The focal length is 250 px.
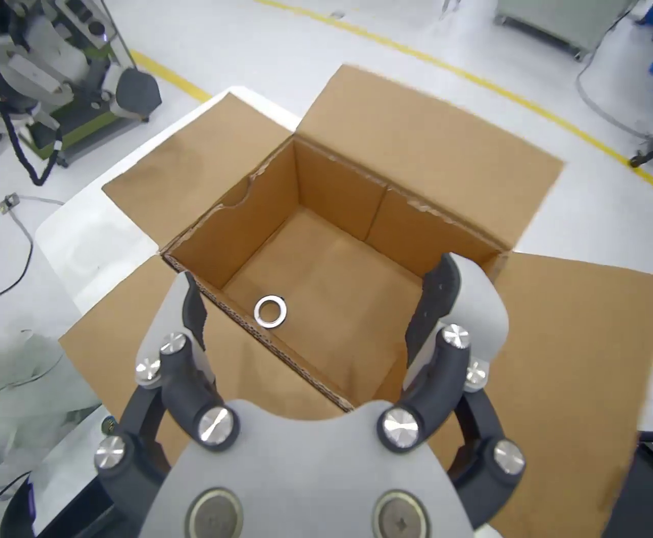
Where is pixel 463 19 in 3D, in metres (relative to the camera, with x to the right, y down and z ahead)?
(1.524, -2.438, 2.219)

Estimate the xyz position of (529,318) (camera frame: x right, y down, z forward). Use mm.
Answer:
(194, 55, 206)

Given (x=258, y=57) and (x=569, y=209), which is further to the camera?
(x=258, y=57)

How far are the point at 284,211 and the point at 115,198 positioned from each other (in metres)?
0.24

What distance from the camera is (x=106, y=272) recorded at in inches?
16.73

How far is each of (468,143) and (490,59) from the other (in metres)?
2.56

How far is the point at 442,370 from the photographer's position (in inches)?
2.62

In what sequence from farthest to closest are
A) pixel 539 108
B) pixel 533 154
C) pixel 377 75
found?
1. pixel 539 108
2. pixel 377 75
3. pixel 533 154

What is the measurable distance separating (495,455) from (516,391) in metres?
0.17

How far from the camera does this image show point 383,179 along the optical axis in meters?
0.30

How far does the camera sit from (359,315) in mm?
383

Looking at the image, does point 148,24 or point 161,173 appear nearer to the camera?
point 161,173

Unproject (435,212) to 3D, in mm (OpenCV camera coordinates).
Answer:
(141, -54, 280)

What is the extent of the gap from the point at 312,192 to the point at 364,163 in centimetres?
13.1

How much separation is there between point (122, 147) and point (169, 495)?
6.081ft

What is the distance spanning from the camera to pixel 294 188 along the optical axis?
413 millimetres

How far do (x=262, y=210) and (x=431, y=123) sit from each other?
0.26 meters

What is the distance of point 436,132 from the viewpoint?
0.29 meters

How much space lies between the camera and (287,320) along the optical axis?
383 millimetres

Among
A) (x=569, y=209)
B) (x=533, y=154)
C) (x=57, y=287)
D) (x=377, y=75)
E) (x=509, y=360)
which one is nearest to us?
(x=509, y=360)

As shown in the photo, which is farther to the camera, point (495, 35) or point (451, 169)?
point (495, 35)

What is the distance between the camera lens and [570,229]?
1.15 metres

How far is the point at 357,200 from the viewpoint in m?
0.36
